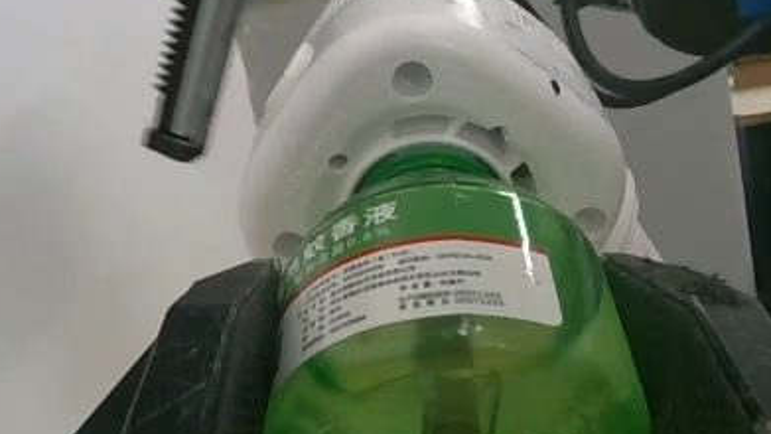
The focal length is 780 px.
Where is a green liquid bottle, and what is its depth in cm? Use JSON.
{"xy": [460, 403], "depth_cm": 7.4}
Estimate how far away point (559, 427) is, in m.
0.08
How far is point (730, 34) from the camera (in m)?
0.26
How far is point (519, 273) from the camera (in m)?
0.08
